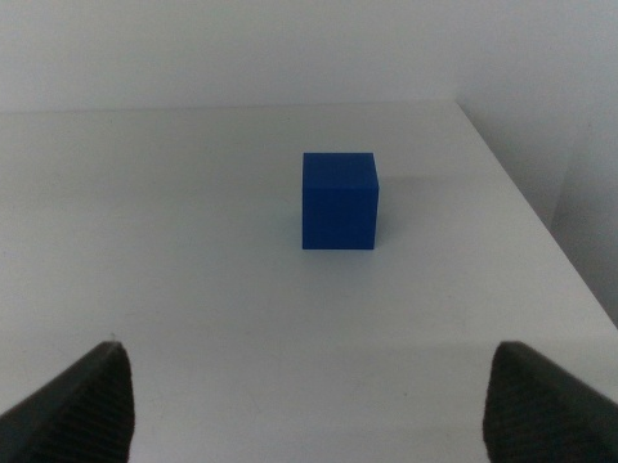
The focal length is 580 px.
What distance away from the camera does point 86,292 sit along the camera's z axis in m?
0.356

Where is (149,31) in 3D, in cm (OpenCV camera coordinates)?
(-15.3, -19.3, 55.6)

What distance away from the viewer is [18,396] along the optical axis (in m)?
0.288

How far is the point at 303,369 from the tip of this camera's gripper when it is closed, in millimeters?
193

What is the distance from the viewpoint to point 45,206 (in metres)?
0.439

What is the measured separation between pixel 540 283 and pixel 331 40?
324 millimetres

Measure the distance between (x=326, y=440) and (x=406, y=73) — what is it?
16.85 inches

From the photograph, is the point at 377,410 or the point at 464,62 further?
the point at 464,62

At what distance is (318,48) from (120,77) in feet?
0.659

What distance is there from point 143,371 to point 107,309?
0.194ft

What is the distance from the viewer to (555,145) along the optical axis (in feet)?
2.173

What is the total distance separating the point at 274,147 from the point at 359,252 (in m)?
0.174

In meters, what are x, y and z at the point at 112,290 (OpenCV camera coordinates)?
(-0.123, 0.037, 0.358)

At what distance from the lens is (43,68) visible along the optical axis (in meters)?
0.566

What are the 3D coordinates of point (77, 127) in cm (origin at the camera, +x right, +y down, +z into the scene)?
(-22.7, -10.2, 56.1)

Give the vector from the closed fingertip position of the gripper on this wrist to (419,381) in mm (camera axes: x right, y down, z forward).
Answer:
(57, 44, 184)

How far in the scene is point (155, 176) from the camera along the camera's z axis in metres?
0.480

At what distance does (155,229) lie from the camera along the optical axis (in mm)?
415

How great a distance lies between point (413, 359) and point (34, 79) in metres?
0.474

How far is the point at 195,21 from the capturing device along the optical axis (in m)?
0.554

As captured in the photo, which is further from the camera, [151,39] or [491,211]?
[151,39]

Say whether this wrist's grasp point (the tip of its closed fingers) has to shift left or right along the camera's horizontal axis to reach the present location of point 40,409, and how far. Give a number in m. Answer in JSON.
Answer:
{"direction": "left", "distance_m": 0.040}

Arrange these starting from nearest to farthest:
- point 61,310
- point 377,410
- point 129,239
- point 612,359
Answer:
1. point 377,410
2. point 612,359
3. point 61,310
4. point 129,239

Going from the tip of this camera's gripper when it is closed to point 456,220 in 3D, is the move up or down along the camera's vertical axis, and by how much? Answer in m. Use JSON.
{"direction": "up", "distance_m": 0.041}

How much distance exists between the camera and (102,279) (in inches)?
14.42

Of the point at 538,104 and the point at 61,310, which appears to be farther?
the point at 538,104

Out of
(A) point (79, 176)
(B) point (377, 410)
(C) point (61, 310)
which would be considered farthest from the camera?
(A) point (79, 176)
